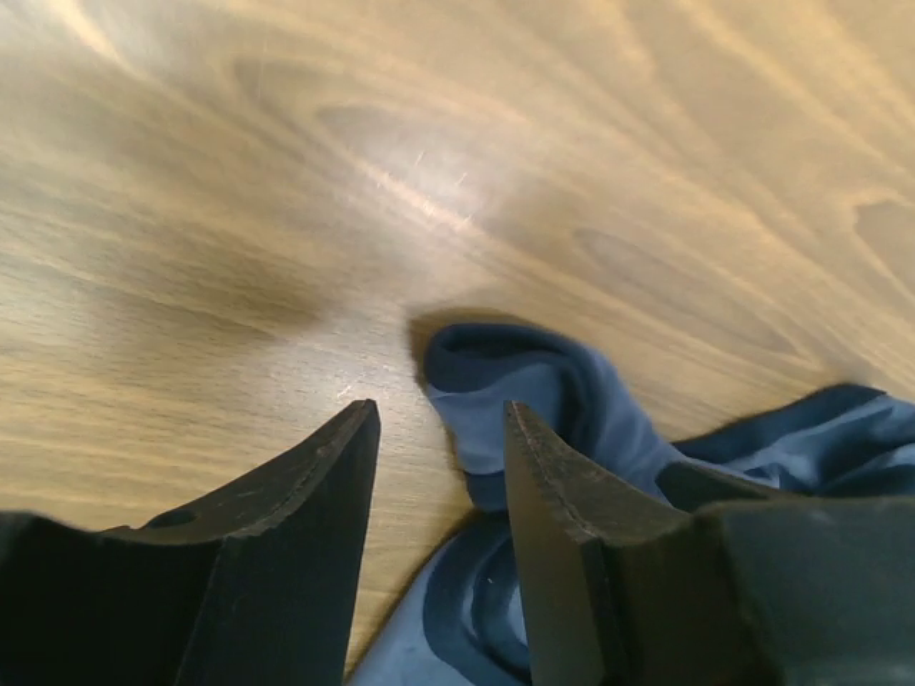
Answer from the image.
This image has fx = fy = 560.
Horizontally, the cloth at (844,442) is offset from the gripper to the right.
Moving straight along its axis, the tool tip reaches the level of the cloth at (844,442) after 6.8 cm.
